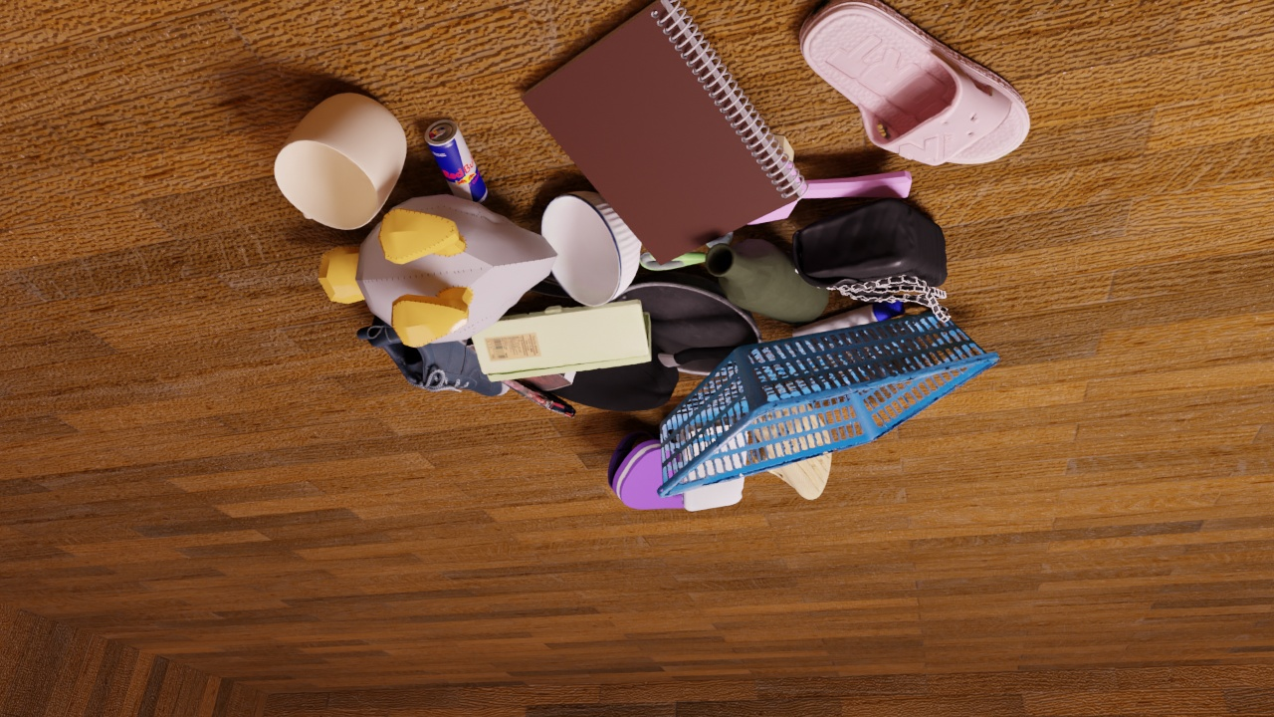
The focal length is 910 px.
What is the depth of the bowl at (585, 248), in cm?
93.5
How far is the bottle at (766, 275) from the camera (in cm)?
93.5
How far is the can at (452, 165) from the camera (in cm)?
88.3
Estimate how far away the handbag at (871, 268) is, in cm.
91.2
